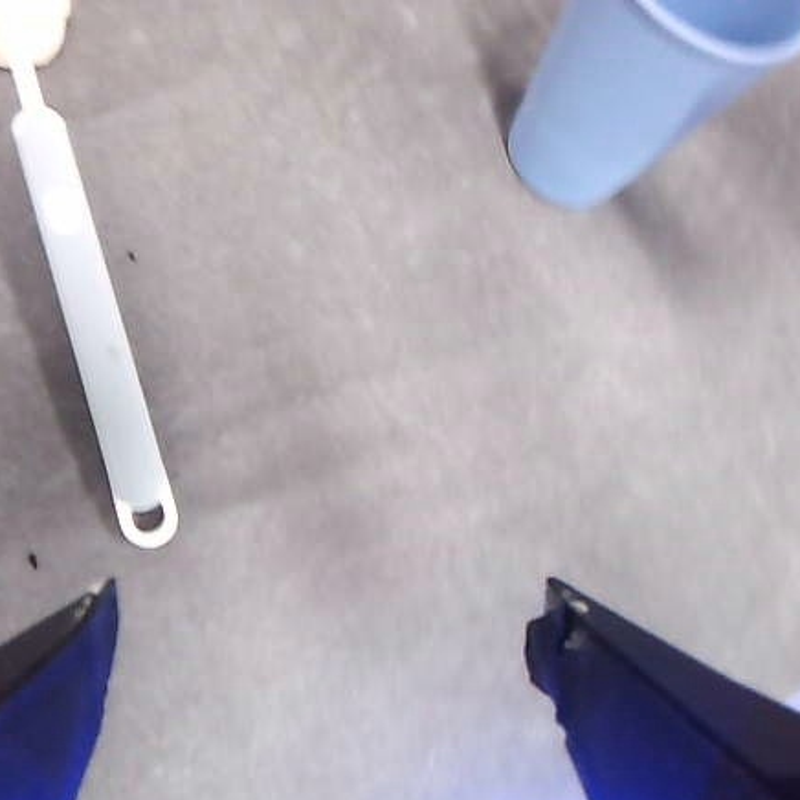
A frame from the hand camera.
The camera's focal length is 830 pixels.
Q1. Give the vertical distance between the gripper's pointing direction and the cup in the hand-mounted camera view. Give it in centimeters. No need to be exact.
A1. 9 up

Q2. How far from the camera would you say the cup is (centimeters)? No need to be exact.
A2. 29

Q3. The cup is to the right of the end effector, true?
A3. yes

